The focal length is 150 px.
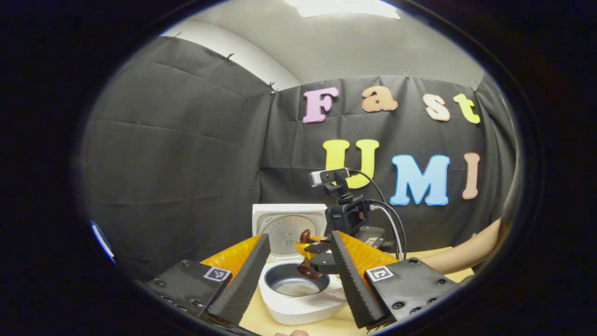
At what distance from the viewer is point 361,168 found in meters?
0.856

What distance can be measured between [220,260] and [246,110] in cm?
119.1

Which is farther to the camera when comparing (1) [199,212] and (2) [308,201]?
(2) [308,201]

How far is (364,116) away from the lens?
0.876 m

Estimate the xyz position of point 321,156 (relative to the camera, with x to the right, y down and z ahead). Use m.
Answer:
(0.143, -0.112, 0.992)

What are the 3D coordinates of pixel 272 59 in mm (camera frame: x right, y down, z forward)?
(-510, -2367, 2002)

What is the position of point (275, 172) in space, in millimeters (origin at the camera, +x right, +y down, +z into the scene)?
(-188, 15, 1127)

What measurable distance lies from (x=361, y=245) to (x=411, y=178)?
2.663 feet

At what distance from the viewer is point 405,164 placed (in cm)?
70.5

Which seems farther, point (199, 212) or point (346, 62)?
point (346, 62)

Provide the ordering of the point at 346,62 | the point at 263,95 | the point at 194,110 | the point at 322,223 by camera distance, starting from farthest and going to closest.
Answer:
the point at 346,62 → the point at 263,95 → the point at 194,110 → the point at 322,223

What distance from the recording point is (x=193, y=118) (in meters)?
0.684

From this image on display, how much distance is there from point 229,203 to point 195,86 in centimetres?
94.6

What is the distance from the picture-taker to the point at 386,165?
30.58 inches

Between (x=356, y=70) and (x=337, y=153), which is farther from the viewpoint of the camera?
(x=356, y=70)

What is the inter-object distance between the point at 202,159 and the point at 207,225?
464 millimetres

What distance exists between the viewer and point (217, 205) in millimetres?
834

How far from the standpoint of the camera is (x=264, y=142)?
1212mm

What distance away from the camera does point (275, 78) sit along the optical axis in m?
2.090

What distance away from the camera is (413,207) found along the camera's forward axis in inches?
25.45

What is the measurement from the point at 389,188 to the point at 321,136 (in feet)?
1.979

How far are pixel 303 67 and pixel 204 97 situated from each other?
7.851 feet

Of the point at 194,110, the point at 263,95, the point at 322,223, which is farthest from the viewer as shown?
the point at 263,95
